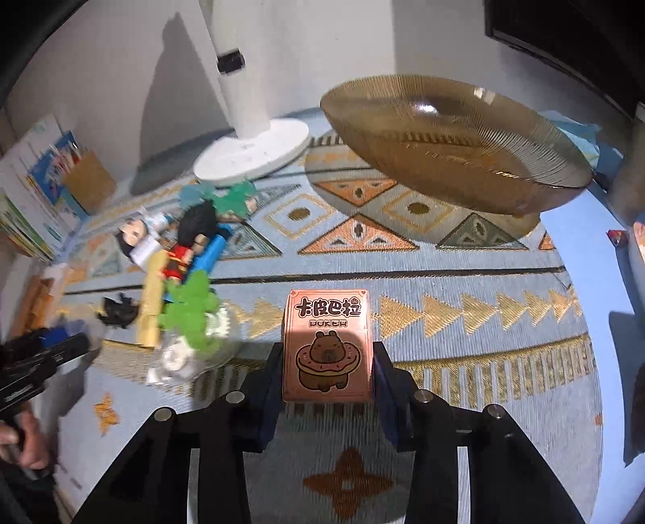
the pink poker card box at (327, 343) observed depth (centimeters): 10.5
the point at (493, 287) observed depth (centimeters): 14.1
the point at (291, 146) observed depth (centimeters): 24.4
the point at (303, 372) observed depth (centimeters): 10.1
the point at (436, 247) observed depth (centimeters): 16.5
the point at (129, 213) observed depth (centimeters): 28.1
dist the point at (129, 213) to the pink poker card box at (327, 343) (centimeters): 37.4
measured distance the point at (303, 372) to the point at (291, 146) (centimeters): 24.1
